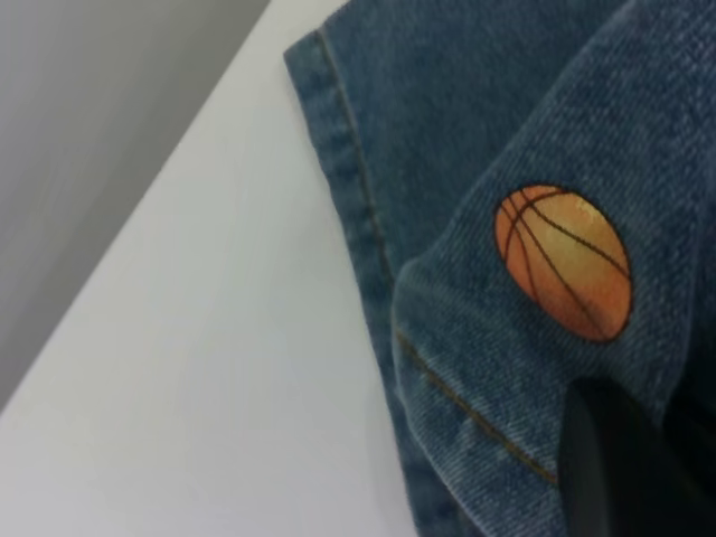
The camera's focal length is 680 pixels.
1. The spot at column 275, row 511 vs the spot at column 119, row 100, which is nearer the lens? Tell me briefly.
The spot at column 275, row 511 is nearer.
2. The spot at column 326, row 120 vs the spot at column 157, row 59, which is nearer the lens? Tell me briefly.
The spot at column 326, row 120 is nearer.
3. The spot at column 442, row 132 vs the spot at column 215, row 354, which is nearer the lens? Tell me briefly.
The spot at column 442, row 132 is nearer.
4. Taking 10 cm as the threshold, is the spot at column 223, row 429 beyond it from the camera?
yes
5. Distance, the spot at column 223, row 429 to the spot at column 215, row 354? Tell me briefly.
Around 2.9 cm, point to point.
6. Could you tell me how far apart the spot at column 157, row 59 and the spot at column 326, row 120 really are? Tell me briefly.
Roughly 9.9 cm in a straight line.
